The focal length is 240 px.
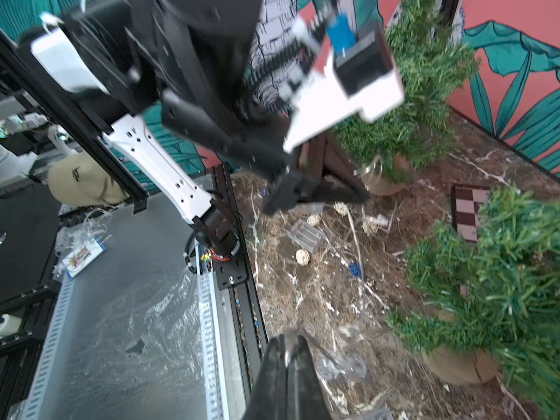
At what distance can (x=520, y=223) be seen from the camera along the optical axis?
171 mm

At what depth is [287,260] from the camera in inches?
21.19

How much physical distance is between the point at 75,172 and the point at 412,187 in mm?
962

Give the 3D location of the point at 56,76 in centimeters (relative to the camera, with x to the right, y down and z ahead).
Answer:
(-28.2, -15.7, 30.5)

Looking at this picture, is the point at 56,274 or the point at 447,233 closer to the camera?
the point at 447,233

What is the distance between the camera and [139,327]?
516 mm

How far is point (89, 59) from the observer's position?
0.633ft

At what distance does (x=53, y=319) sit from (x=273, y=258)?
0.555 m

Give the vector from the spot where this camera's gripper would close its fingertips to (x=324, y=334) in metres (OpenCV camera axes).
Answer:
(0.082, 0.165, 0.342)

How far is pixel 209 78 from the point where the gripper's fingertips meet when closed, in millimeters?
141

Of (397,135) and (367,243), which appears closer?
(397,135)

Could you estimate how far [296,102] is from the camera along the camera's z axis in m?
0.183

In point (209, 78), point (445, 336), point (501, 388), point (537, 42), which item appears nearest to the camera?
point (209, 78)

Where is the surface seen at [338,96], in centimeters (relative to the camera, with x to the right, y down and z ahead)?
(3.9, -7.0, 15.8)

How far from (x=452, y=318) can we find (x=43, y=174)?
1.297m

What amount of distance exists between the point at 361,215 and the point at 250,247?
28.1cm

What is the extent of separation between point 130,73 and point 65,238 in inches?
30.49

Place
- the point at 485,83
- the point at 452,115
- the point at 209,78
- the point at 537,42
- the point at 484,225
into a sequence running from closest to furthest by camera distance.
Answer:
the point at 209,78 < the point at 484,225 < the point at 537,42 < the point at 485,83 < the point at 452,115

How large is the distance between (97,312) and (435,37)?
2.792 ft

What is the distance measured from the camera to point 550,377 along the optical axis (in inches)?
7.15

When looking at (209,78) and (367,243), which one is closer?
(209,78)

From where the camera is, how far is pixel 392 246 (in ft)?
1.665

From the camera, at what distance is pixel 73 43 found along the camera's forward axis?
0.194 meters

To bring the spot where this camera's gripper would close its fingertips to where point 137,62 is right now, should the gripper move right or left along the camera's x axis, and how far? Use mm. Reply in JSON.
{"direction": "left", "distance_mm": 109}

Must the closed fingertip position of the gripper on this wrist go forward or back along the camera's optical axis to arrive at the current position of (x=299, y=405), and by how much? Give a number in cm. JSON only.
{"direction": "back", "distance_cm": 3.4}

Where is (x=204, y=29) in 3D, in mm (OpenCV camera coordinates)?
(-38, -86, 123)

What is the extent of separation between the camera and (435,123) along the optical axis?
0.398 metres
